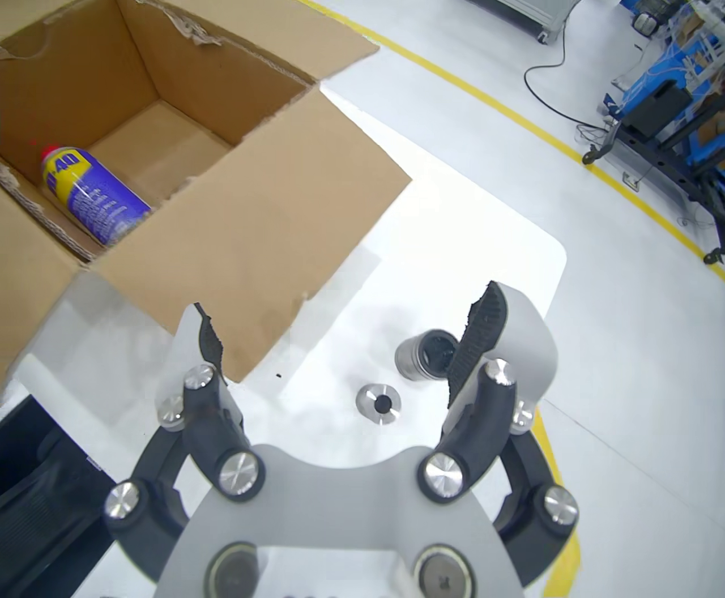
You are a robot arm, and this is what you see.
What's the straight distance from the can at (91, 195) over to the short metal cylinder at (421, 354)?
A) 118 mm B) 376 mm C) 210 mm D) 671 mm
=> B
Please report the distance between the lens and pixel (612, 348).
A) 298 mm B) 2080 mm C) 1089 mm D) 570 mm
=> C
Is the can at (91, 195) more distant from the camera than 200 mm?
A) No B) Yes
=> B
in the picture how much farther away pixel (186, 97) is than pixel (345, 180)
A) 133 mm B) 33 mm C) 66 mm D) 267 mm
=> A
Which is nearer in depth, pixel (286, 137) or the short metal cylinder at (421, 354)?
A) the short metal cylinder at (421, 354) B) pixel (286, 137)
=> B
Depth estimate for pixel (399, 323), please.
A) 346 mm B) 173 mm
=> A
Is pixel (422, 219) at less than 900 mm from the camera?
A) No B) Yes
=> B
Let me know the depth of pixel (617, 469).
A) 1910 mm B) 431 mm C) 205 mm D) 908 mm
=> D
